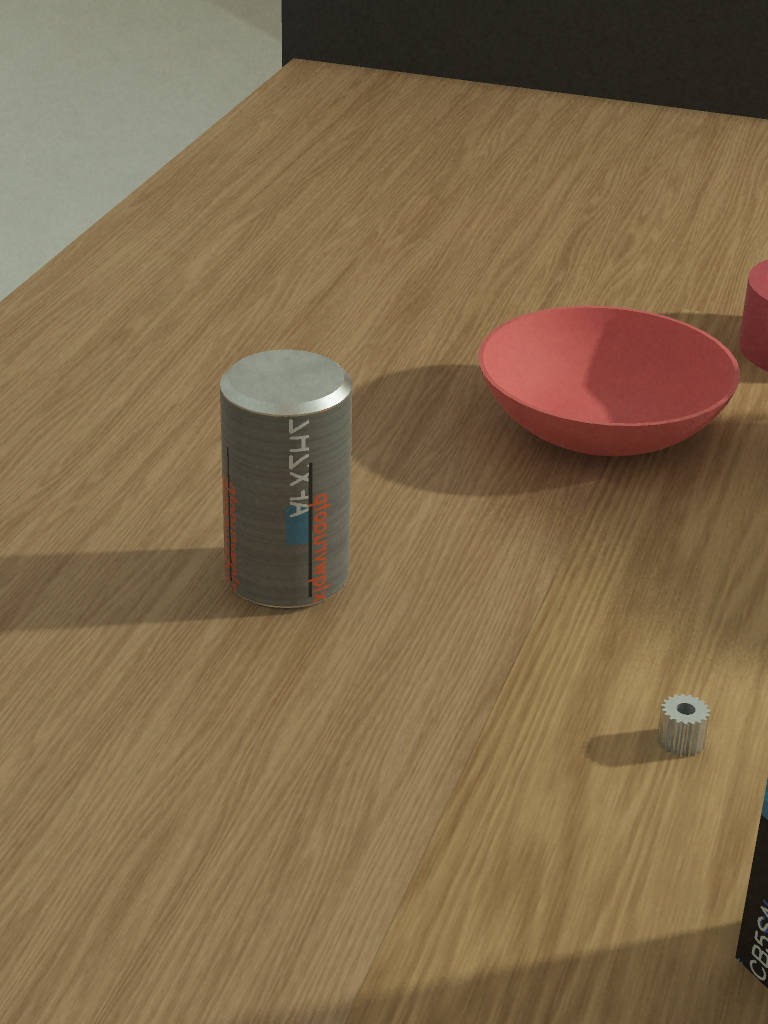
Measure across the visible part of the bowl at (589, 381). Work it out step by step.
True size ≈ 15.2 cm
Opposite edges: (485, 381), (739, 381)
Size in the image = 739 - 485 = 254 px
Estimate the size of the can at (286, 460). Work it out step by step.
True size ≈ 13.4 cm
Opposite edges: (286, 349), (286, 609)
Size in the image = 609 - 349 = 260 px
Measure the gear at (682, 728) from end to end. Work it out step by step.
True size ≈ 2.9 cm
Opposite edges: (679, 756), (687, 696)
Size in the image = √((687 - 679)² + (756 - 696)²) = 61 px
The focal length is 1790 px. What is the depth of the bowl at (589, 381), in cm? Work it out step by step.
Depth = focal length × true size / size in the image = 1790 × 15.2 / 254 = 107.1 cm
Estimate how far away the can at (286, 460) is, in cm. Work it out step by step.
Depth = focal length × true size / size in the image = 1790 × 13.4 / 260 = 92.3 cm
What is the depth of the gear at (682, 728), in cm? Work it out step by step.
Depth = focal length × true size / size in the image = 1790 × 2.9 / 61 = 85.1 cm
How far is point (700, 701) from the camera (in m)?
0.841
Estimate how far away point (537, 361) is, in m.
1.136
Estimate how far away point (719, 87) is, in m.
1.588
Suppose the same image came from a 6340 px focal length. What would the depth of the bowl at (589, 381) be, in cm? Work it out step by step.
Depth = focal length × true size / size in the image = 6340 × 15.2 / 254 = 379.4 cm
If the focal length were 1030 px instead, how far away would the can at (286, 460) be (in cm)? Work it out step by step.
Depth = focal length × true size / size in the image = 1030 × 13.4 / 260 = 53.1 cm
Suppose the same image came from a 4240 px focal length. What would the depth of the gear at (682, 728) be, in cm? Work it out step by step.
Depth = focal length × true size / size in the image = 4240 × 2.9 / 61 = 201.6 cm
